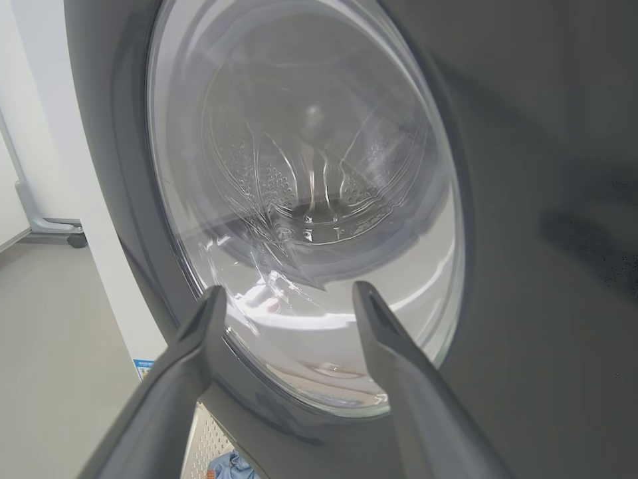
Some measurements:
[request] Depth reading at the spot at pixel column 93, row 294? No need to be exact.
[reply] around 810 millimeters
[request] What's the camera's distance to the spot at pixel column 115, row 360? No need to be exact.
[reply] around 642 millimeters
[request] From where this photo was taken, how far away is the spot at pixel column 37, row 424? No need to be exact.
[reply] around 503 millimeters
[request] Could you estimate how far the spot at pixel column 54, row 461 is from the camera? No need to be exact.
[reply] around 456 millimeters
